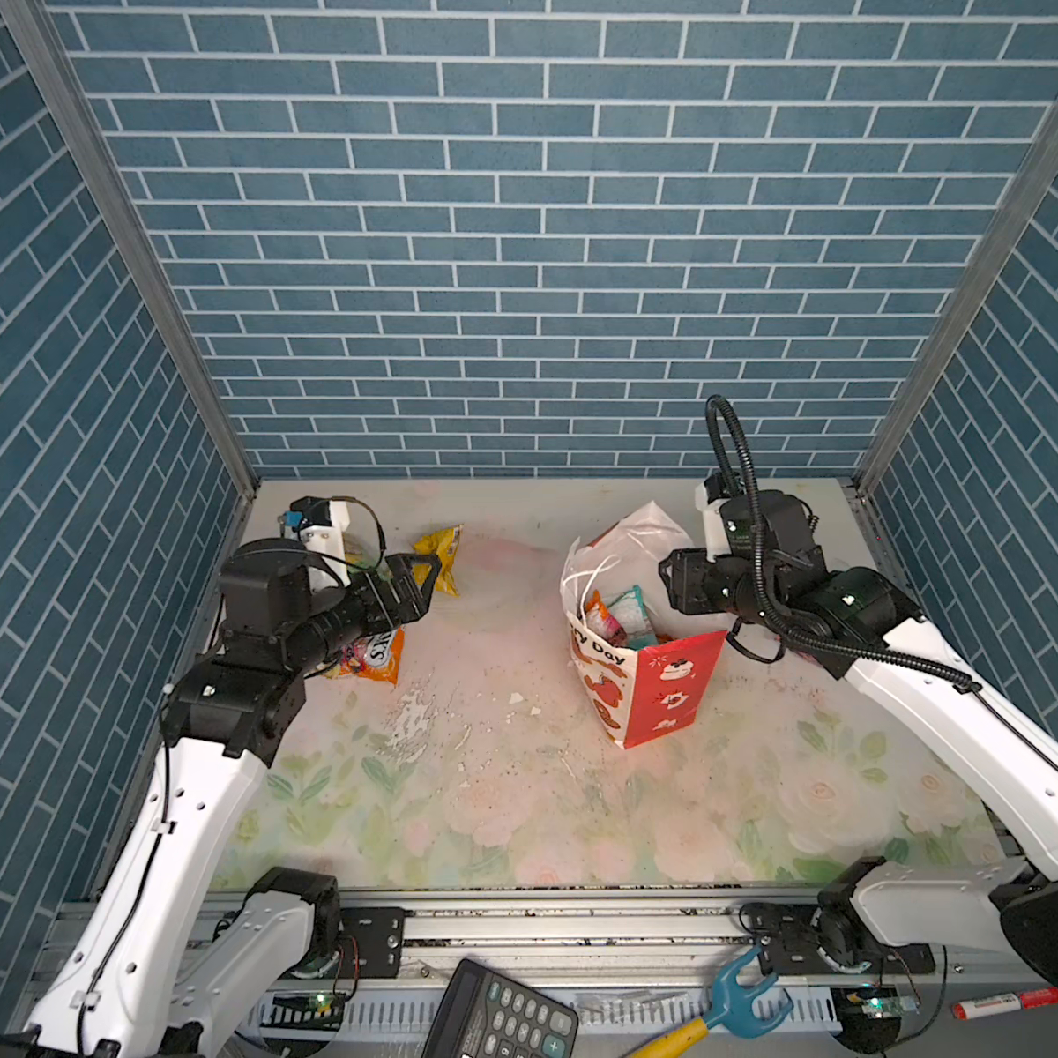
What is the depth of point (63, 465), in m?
0.80
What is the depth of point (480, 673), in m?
0.99
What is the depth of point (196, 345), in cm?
105.9
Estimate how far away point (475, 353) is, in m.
1.07
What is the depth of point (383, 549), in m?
0.59
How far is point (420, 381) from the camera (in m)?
1.12
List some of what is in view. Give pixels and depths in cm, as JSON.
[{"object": "teal pink snack packet", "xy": [627, 619], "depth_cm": 96.8}]
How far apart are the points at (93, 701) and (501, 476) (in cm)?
75.4
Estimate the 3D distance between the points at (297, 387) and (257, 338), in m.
0.10
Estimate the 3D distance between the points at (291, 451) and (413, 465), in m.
0.23
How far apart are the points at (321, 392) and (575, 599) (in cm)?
62.5
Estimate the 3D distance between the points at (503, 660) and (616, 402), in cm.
49.1
